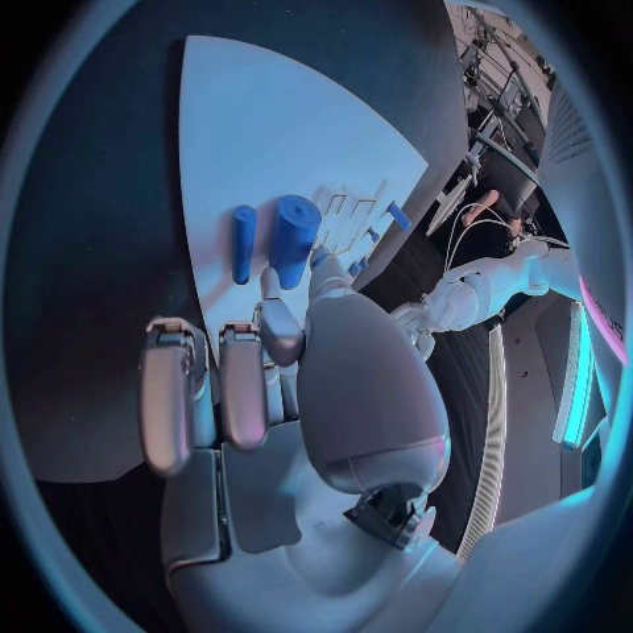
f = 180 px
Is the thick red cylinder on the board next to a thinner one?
Yes, but it's blue, not red.
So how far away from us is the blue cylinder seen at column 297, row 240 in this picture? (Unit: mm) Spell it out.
One hundred eighteen millimetres
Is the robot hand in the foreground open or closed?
The hand is open, with its fingers spread apart.
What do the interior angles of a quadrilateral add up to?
The interior angles of a quadrilateral add up to 360 degrees.
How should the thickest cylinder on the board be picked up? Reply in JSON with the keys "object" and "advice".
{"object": "thickest cylinder", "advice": "Grip it around its sides with the thumb opposite the fingers, then lift it away without knocking the pieces nearby."}
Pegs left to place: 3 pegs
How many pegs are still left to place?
There are 3 pegs left to place.
